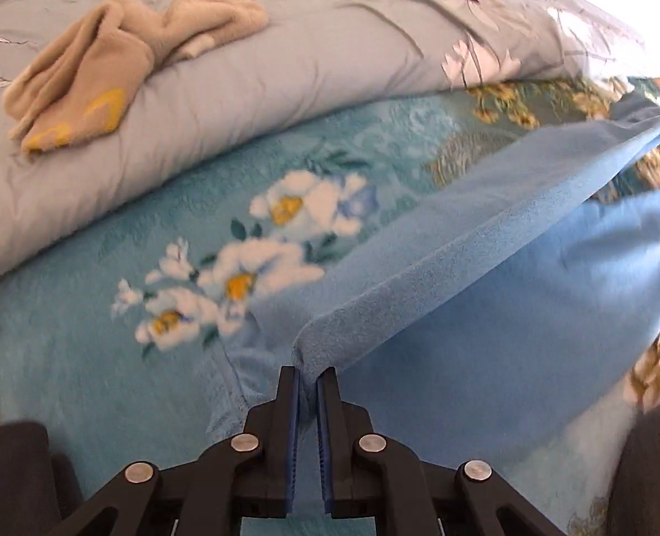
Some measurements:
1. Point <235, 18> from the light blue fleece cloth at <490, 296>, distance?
approx. 399 mm
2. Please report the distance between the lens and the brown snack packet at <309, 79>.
no brown snack packet in this image
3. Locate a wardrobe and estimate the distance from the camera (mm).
not in frame
